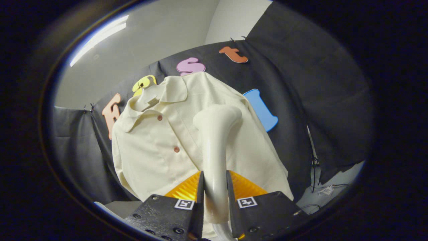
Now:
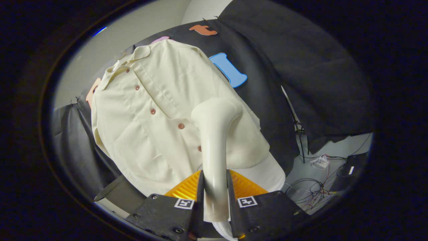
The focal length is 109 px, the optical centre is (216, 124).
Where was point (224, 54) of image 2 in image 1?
[257, 90]
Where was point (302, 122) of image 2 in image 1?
[319, 157]
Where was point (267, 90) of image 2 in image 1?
[294, 132]
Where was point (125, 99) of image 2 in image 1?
[161, 159]
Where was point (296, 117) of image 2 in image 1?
[314, 154]
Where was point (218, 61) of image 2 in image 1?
[251, 99]
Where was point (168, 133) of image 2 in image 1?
hidden
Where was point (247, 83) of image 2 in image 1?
[277, 126]
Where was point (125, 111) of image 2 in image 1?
[162, 174]
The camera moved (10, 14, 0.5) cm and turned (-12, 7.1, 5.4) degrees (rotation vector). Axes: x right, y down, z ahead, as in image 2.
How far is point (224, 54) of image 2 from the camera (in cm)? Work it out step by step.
In image 1: (257, 90)
Lens distortion: too large to triangulate
Depth by eye ≈ 60.2 cm
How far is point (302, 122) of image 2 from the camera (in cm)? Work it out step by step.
In image 1: (319, 157)
Lens distortion: too large to triangulate
Depth by eye ≈ 79.7 cm
